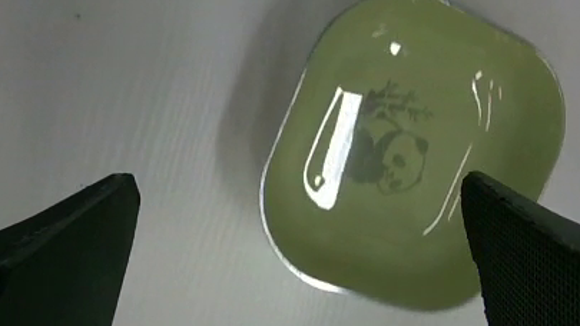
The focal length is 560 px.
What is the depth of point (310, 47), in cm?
27.3
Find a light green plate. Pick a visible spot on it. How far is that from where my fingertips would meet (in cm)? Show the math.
Where the fingertips would meet: at (294, 187), depth: about 14.9 cm
Light green plate: at (416, 96), depth: about 29.0 cm
Forward = object depth - fingertip depth = 29.0 - 14.9 = 14.1 cm
Right of the fingertips: about 6.4 cm
Down from the fingertips: about -2.9 cm
Straight-line distance = sqrt(forward^2 + right^2 + down^2) = sqrt(14.1^2 + 6.4^2 + (-2.9)^2) = 15.8 cm
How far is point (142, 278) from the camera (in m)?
0.27
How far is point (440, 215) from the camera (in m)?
0.30
